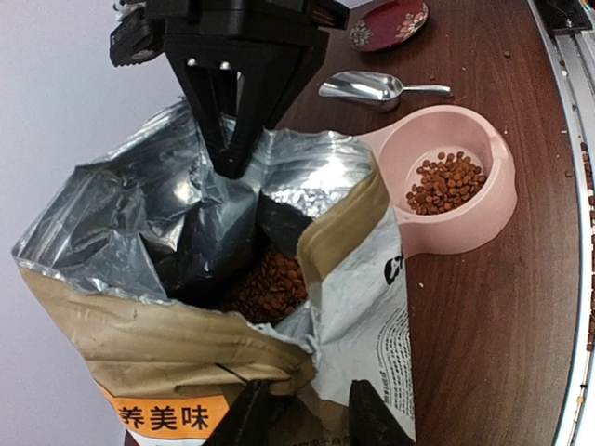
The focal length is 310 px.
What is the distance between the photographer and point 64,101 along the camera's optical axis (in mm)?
476

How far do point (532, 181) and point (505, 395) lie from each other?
205mm

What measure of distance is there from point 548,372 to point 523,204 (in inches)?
6.23

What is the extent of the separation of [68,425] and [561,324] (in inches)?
33.52

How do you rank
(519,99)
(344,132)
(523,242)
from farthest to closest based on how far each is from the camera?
1. (344,132)
2. (519,99)
3. (523,242)

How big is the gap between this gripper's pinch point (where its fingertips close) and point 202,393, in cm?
3.4

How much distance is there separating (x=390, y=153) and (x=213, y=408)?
0.306 metres

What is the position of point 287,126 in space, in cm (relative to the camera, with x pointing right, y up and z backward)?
(-3.2, 18.8, -53.3)

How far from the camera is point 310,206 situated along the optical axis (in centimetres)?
14.9

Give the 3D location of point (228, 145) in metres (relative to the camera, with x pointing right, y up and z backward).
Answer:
(-0.041, 0.046, -0.158)

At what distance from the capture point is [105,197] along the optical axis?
0.417 ft

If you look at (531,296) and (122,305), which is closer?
(122,305)

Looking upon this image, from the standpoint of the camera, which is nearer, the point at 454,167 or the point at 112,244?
the point at 112,244

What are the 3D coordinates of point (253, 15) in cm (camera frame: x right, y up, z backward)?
(-1.7, 7.0, -8.4)

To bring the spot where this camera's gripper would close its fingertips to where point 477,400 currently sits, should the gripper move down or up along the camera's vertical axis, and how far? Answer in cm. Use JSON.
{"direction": "down", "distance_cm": 9.5}

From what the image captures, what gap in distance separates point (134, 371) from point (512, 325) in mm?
280

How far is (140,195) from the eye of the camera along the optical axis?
153 mm

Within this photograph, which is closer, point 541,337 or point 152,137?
point 152,137

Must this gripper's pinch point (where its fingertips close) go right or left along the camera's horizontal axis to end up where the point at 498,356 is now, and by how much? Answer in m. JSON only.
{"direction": "right", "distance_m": 0.168}

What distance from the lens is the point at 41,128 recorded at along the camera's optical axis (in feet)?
1.462

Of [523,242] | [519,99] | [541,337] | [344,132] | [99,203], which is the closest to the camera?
[99,203]

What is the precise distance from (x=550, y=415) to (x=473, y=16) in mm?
534

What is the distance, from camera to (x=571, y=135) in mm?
237

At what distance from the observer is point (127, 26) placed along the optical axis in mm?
135

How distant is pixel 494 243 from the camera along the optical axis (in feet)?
0.864

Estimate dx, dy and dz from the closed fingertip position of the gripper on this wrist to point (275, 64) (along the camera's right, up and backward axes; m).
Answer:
(-0.013, 0.119, -0.017)

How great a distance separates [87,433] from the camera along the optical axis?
0.485 meters
